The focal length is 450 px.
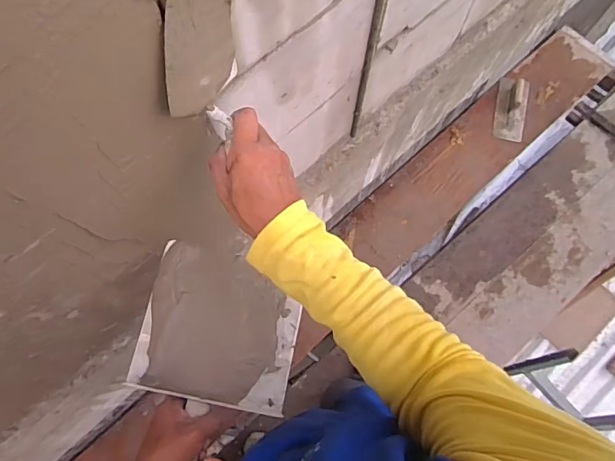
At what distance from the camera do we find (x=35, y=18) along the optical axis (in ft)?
0.922

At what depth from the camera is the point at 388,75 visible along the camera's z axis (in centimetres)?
85.0

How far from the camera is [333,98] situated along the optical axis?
748mm

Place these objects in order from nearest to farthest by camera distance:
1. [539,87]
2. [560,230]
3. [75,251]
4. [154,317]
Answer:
1. [75,251]
2. [154,317]
3. [560,230]
4. [539,87]

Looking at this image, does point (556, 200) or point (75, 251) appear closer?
point (75, 251)

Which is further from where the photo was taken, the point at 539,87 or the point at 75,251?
the point at 539,87

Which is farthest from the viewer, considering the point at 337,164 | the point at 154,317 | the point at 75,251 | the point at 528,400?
the point at 337,164

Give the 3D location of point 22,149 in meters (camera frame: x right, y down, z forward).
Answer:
(-0.233, -0.066, 0.358)

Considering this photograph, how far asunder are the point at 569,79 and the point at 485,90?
33.4cm

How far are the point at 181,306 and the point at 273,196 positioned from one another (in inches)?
10.44

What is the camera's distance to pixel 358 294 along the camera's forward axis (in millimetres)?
452

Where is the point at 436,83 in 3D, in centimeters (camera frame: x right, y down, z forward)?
(28.8, -33.0, 102.6)

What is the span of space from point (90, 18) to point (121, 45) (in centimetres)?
3.9

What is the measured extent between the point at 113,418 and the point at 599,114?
1.944 meters

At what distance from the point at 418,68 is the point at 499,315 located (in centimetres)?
92.6

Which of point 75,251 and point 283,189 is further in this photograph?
point 75,251

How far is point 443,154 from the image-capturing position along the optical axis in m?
1.671

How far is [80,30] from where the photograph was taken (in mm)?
316

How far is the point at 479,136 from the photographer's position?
5.623 feet

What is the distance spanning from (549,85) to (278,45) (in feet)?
5.280

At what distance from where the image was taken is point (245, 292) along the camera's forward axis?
2.131 feet

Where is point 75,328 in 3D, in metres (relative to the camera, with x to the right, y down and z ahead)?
(-0.362, 0.153, 0.685)

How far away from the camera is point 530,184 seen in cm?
160.8
